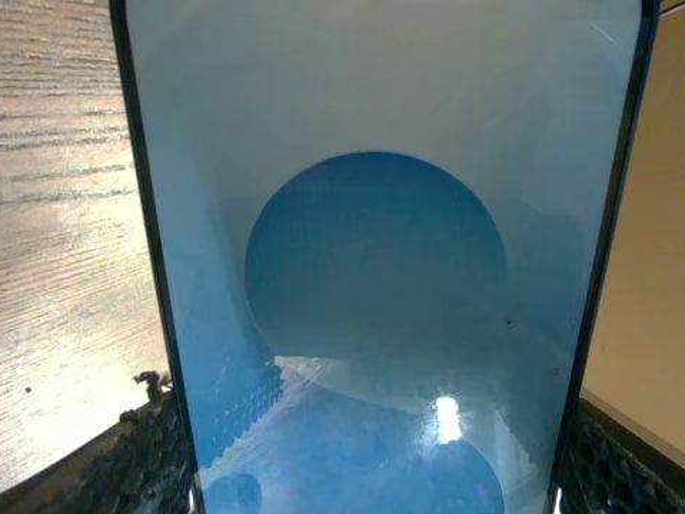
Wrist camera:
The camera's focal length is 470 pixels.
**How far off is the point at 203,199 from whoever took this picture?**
0.080 metres.

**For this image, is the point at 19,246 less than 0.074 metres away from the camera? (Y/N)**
N.

